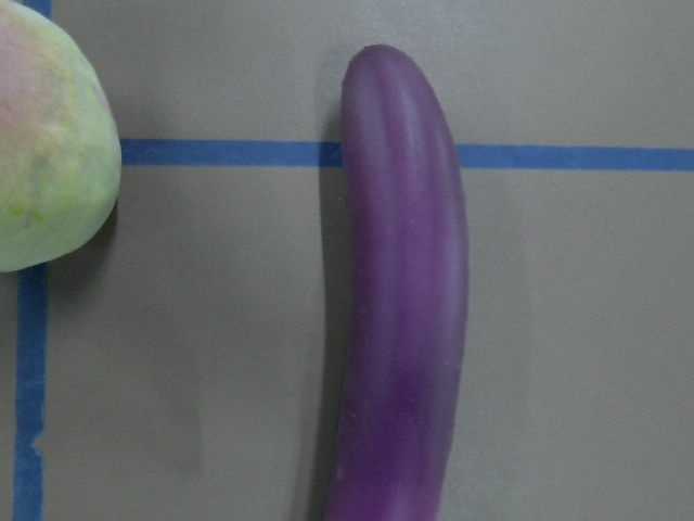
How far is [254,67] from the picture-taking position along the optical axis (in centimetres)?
19.4

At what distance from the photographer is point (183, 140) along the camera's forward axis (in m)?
0.189

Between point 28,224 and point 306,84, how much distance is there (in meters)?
0.111

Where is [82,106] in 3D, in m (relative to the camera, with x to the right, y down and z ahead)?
(-0.073, -0.043, 0.140)

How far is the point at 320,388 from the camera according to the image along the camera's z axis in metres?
0.190

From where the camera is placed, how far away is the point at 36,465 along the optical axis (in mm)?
176

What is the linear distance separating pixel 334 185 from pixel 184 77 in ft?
0.228

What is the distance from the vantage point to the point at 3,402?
0.175 meters

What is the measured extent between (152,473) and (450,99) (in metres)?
0.182

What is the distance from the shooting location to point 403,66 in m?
0.175

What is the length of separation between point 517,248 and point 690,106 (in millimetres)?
103

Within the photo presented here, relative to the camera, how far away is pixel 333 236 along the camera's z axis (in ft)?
0.637

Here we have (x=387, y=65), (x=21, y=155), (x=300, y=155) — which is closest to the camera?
(x=21, y=155)

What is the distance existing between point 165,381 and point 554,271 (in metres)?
0.157

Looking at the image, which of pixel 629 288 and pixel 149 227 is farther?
pixel 629 288

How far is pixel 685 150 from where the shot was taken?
8.56 inches

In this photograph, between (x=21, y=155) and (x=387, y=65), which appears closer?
(x=21, y=155)

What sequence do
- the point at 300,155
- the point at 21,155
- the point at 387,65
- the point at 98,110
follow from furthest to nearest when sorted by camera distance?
the point at 300,155 → the point at 387,65 → the point at 98,110 → the point at 21,155

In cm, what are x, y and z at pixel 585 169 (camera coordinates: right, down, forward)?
(9.9, -3.9, 21.0)

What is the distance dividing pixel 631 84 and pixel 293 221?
157mm

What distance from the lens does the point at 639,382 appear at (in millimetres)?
207

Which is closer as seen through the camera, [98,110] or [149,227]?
[98,110]

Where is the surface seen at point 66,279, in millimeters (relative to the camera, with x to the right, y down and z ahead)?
(-100, 6, 180)
